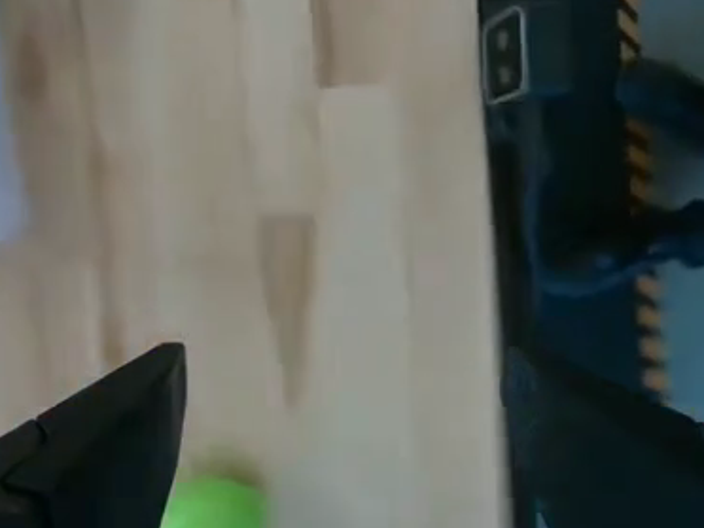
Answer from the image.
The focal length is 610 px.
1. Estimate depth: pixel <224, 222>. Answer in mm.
341 mm
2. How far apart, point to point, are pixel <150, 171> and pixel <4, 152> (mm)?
78 mm
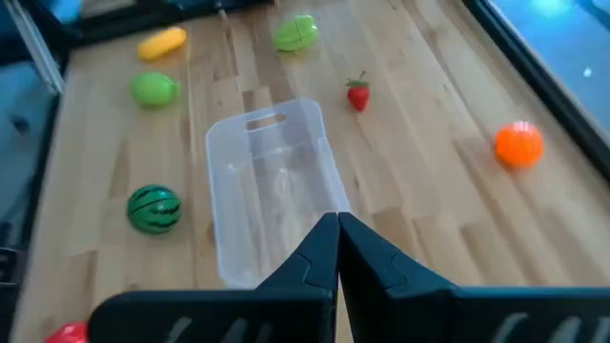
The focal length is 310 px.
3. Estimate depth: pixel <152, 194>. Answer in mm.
364 mm
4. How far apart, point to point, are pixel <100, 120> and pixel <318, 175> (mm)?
364 mm
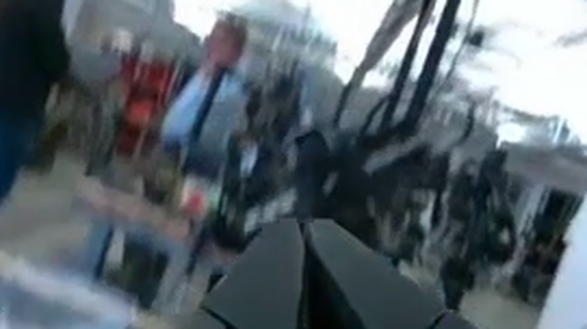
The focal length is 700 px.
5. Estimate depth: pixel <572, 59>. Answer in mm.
4866 mm
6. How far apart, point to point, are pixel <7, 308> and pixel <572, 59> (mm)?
4730 mm
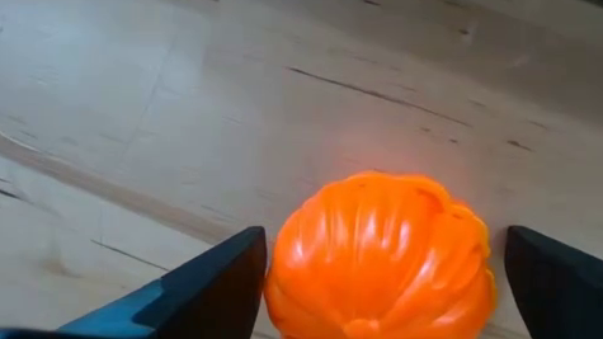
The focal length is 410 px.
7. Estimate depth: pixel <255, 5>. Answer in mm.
105 mm
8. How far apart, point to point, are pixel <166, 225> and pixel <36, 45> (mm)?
62 mm
